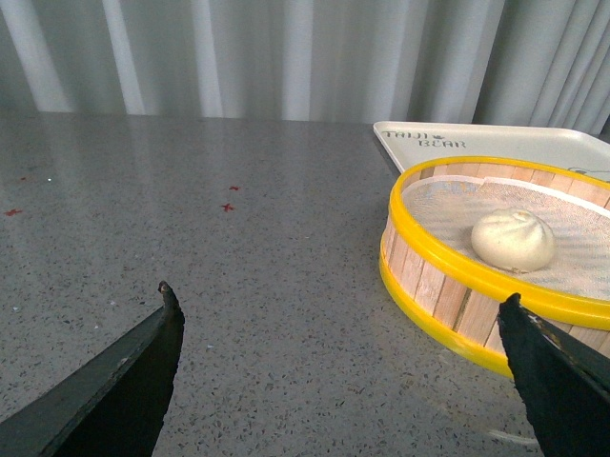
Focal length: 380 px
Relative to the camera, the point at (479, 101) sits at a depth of 71cm.
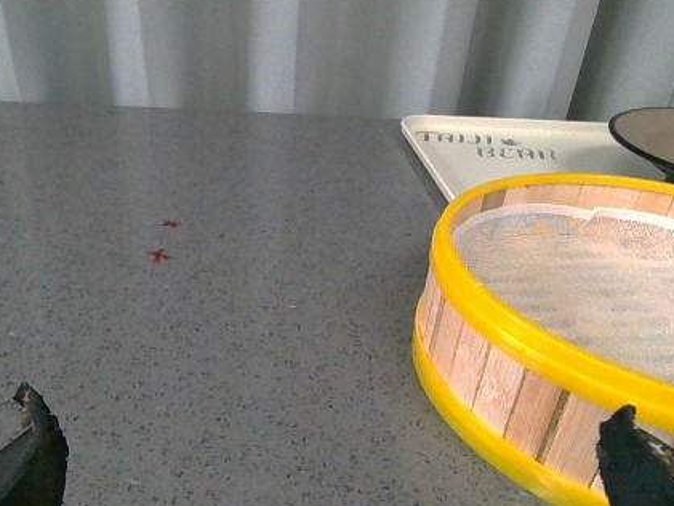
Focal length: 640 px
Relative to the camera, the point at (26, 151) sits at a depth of 56cm.
